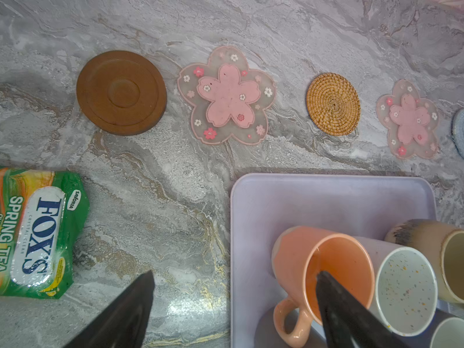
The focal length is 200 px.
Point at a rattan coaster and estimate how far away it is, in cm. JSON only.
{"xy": [333, 99], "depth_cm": 34.4}
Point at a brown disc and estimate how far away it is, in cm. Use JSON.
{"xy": [122, 97], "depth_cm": 26.3}
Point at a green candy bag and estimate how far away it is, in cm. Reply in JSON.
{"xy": [23, 210], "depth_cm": 20.9}
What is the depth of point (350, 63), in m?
0.370
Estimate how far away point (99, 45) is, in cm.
27.2
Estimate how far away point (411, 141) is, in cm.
37.6
